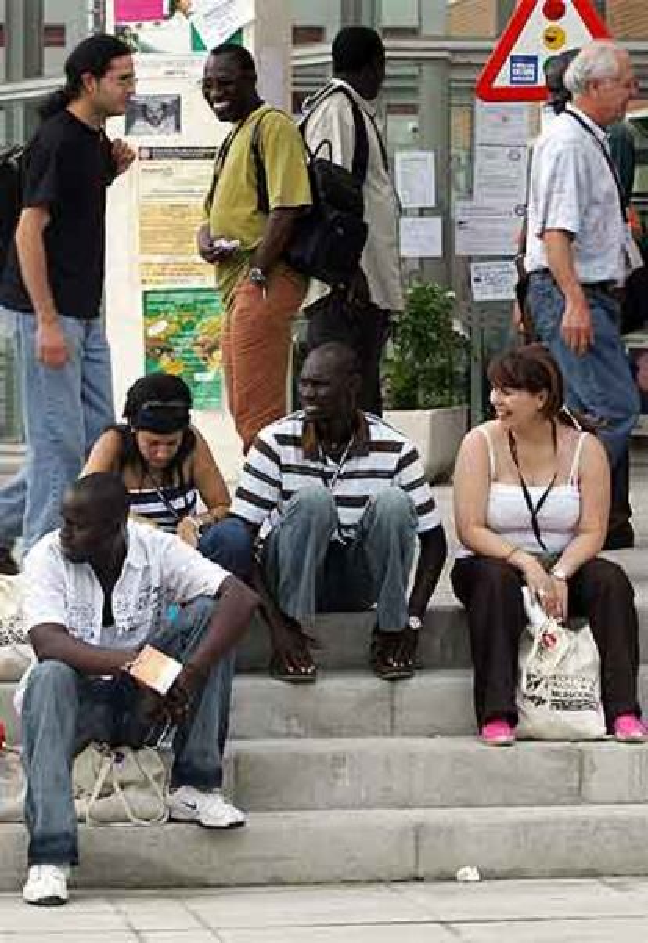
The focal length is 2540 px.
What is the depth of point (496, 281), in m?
15.320
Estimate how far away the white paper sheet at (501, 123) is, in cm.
1532.0
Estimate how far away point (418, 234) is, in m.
15.695
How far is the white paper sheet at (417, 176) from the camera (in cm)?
1572.7
